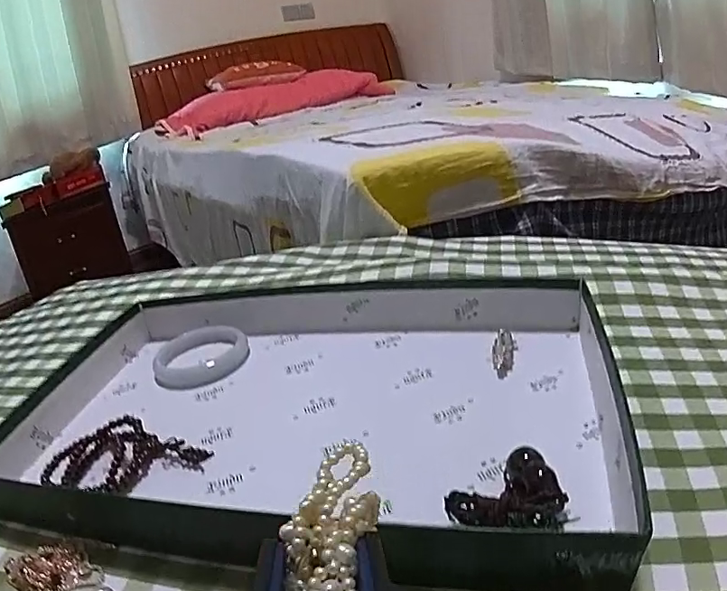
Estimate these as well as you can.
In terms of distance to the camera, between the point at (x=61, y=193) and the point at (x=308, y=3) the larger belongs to the point at (x=308, y=3).
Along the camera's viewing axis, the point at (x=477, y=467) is twenty-four centimetres out.
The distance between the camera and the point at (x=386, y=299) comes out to thirty-seven centimetres.
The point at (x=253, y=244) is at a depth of ninety-four centimetres.
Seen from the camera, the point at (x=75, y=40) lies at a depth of two hundred five centimetres.
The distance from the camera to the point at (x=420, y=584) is eighteen centimetres.
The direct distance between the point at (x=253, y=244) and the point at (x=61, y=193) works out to one hundred fifty centimetres.
